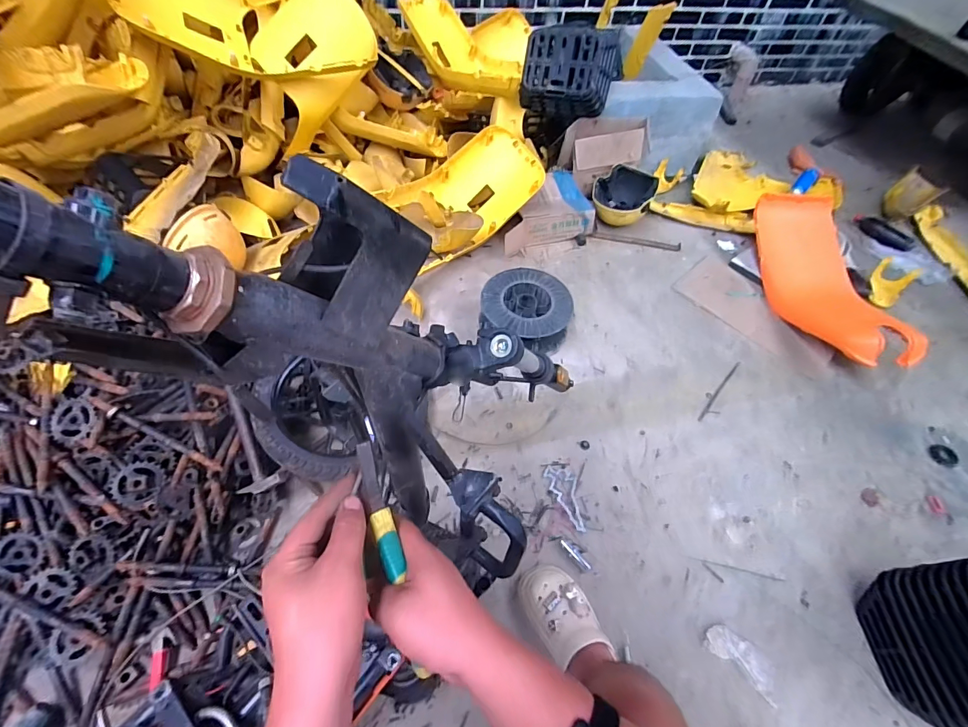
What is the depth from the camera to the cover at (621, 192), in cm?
144.3
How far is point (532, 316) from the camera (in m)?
1.157
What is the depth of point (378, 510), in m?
0.339
